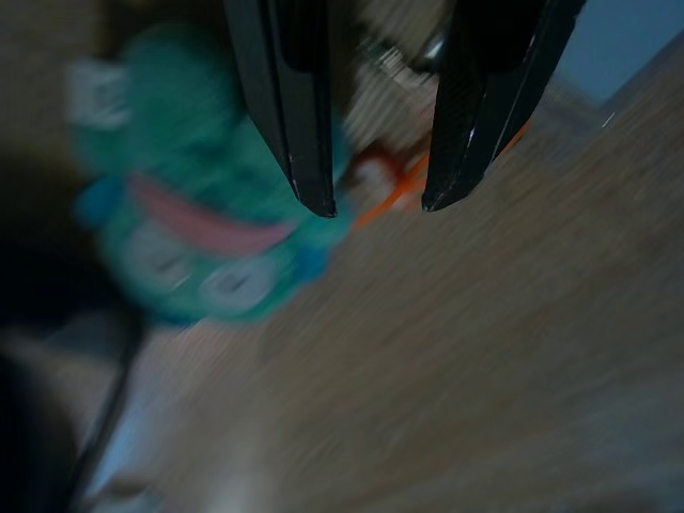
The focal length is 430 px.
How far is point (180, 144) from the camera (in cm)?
11.3
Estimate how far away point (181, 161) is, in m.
0.116
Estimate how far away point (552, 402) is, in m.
0.267
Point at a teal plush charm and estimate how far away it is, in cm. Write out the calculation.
Pixel: (205, 232)
Opposite edges: (123, 106), (282, 304)
Span in the image = sqrt((282 - 123)**2 + (304 - 106)**2) = 254 px
True span ~ 8.3 cm
Distance = focal length * true span / span in the image = 430 * 8.3 / 254 = 14.1 cm
